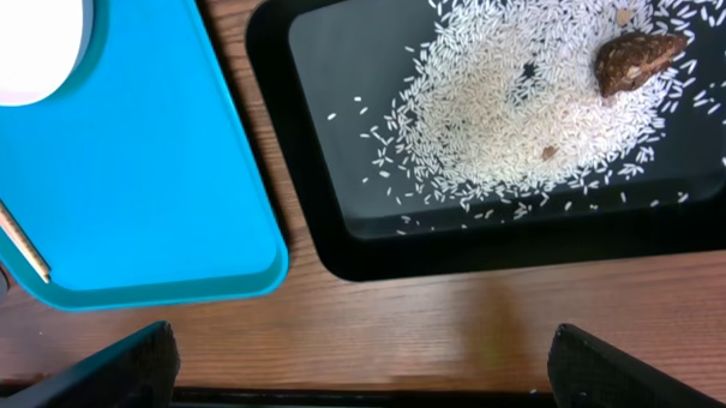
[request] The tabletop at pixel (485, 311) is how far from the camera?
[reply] 12.5 inches.
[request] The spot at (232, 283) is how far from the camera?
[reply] 13.6 inches.
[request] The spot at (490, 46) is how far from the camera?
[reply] 8.9 inches.
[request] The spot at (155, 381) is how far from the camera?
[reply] 3.4 inches.
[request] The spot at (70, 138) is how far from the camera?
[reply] 12.3 inches.
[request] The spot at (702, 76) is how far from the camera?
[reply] 8.4 inches.
